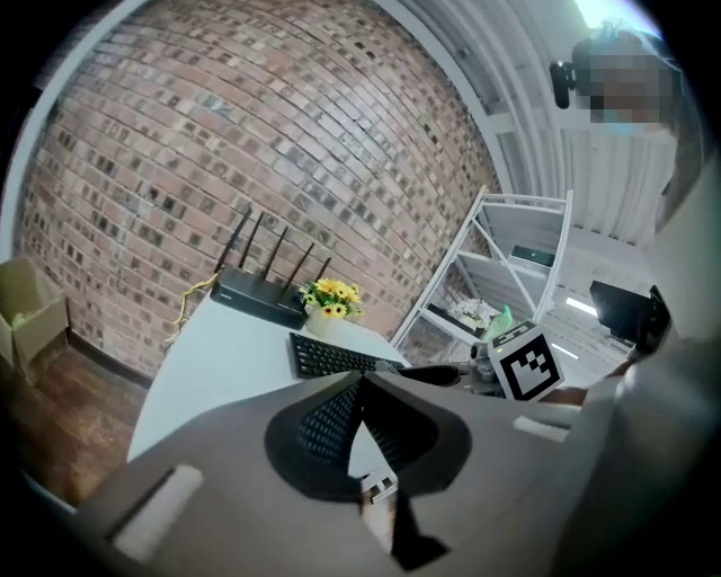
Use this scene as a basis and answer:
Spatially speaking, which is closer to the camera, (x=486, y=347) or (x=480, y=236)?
(x=486, y=347)

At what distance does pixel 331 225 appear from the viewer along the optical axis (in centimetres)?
63.8

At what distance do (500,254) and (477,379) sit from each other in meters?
0.863

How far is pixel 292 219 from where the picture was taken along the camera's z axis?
0.561m

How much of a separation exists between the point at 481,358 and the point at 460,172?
1170 millimetres

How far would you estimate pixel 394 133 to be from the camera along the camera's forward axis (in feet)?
1.982

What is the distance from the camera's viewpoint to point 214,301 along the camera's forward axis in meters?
0.307

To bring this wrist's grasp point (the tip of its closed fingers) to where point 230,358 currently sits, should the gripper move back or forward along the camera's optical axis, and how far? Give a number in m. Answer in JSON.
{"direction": "forward", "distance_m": 0.109}

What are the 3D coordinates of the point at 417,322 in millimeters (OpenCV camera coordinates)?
(403, 246, 1113)

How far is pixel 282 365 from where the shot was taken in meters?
0.286

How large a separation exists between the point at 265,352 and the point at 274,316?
0.121m

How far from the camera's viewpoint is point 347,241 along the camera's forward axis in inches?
27.14

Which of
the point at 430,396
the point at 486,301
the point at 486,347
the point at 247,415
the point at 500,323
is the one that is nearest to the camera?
the point at 247,415

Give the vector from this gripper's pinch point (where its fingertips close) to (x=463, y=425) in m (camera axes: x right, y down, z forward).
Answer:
(0.027, -0.007, -0.068)

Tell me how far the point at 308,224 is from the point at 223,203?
30.2 cm

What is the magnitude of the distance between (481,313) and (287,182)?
1038mm

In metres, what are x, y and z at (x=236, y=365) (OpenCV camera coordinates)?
(-0.188, 0.122, 0.216)

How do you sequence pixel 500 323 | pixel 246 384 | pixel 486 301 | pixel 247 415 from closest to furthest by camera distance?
pixel 247 415 → pixel 246 384 → pixel 500 323 → pixel 486 301

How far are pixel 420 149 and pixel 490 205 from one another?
63.5 cm

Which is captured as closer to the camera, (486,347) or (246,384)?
(486,347)

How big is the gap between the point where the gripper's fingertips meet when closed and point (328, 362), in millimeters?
266

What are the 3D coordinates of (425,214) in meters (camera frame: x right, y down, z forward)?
(0.356, -0.385, 0.833)

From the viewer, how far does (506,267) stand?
0.707m

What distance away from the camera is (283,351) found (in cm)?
32.7

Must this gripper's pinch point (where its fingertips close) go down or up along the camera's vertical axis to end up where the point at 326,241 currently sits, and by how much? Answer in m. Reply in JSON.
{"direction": "up", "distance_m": 0.230}

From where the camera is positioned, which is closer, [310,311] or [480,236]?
[310,311]

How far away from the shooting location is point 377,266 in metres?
0.802
